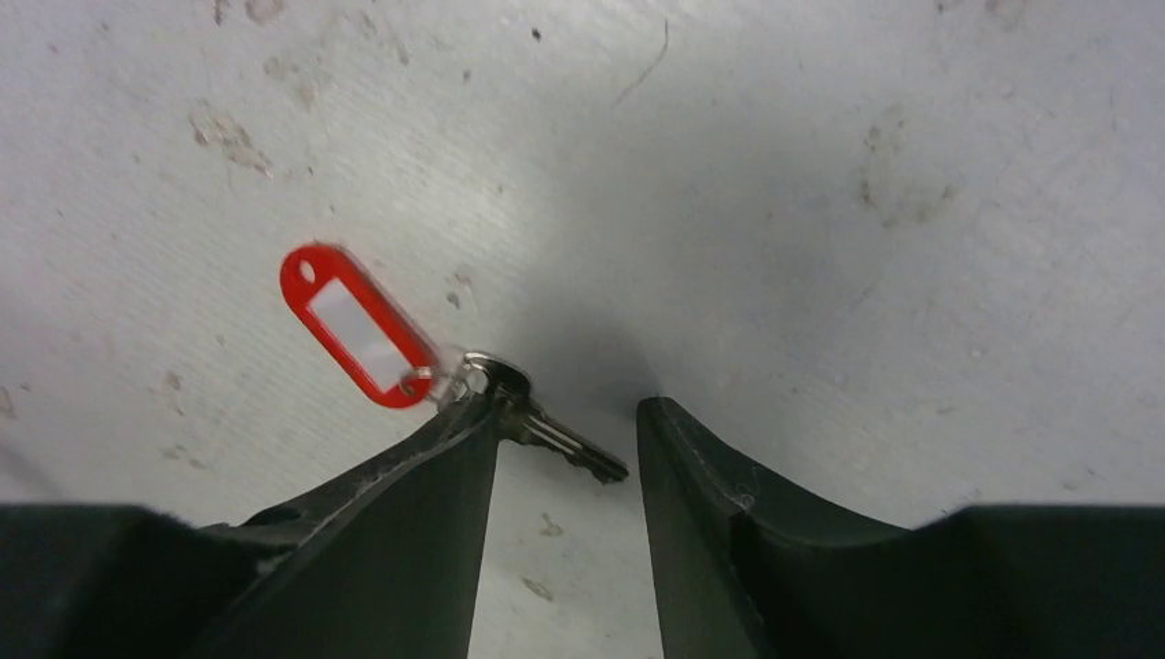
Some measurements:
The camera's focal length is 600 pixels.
1. To spot the red-tagged key @ (349,316) near the end of an edge-to-edge sweep of the photo, should the sweep begin at the left or right edge?
[1] left
[2] right
2
2. Which side edge of the image, left or right, would the red-tagged key @ (349,316) reach first if pushed sideways along the shortest route out?
[1] left
[2] right
1
